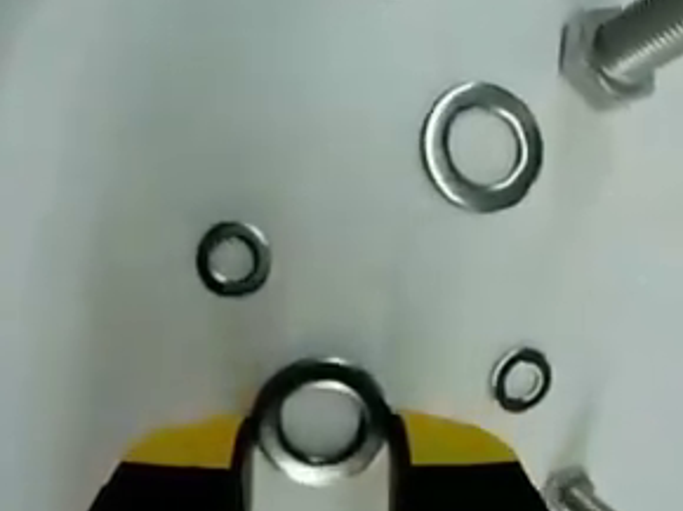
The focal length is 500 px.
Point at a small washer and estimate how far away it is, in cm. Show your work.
Pixel: (227, 234)
Edge pixels: (196, 259), (269, 259)
Span in pixels = 269 - 196 = 73 px
Real span ≈ 1.9 cm
Distance from the camera = focal length · real span / span in pixels = 500 · 1.9 / 73 = 13.0 cm
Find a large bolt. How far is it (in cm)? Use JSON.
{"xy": [615, 48], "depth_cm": 11.1}
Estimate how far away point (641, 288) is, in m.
0.13
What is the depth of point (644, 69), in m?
0.11
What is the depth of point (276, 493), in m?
0.12
